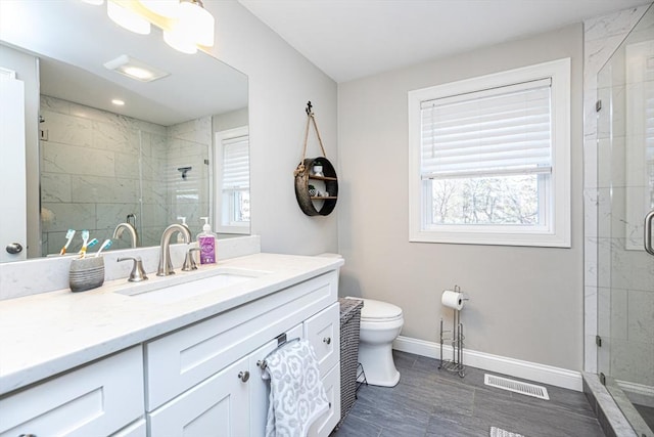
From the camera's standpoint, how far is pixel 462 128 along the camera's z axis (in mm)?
2236

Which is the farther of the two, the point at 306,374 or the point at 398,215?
the point at 398,215

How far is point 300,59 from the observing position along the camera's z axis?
222cm

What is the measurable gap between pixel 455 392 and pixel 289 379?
4.63ft

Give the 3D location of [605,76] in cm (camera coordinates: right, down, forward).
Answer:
(168, -86, 178)

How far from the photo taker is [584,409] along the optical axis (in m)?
1.69

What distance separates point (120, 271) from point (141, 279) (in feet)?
0.36

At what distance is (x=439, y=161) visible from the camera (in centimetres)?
231

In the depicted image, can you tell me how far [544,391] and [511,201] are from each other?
4.12 ft

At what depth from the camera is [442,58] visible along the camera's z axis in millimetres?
2270

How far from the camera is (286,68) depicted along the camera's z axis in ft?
6.79

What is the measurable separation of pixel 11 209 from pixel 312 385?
1114mm

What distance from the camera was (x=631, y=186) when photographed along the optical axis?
1599 mm

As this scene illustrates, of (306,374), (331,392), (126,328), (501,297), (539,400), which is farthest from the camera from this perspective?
(501,297)

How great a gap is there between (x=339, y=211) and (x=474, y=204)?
3.65 ft

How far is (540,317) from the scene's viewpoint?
200 centimetres

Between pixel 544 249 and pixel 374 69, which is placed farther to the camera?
pixel 374 69

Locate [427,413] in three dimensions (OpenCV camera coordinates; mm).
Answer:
(574, 1113, 1677)

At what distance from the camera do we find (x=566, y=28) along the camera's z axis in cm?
190

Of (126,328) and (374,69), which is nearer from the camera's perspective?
(126,328)

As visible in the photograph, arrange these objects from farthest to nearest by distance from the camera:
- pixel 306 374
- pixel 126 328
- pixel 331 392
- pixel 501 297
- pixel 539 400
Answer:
pixel 501 297
pixel 539 400
pixel 331 392
pixel 306 374
pixel 126 328

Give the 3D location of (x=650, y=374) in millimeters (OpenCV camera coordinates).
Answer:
(1586, 761, 1441)

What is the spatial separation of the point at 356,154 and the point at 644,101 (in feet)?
5.83
